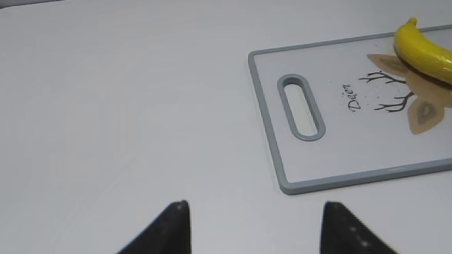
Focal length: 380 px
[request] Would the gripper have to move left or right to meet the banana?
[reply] right
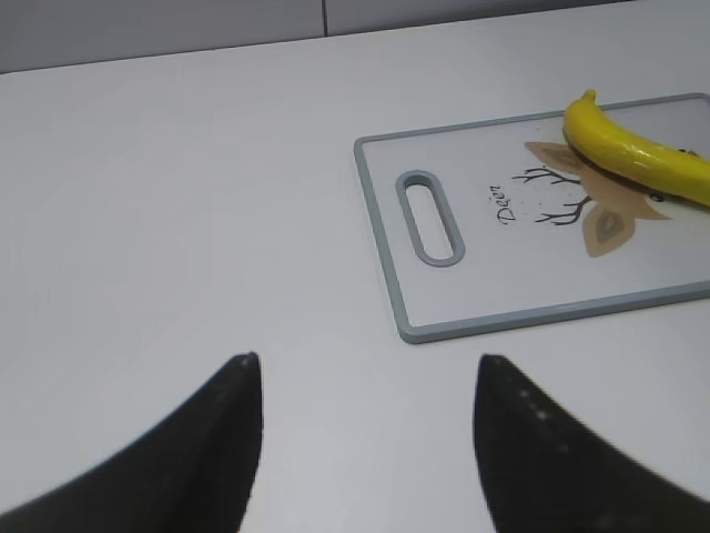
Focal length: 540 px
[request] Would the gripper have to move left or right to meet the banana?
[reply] right
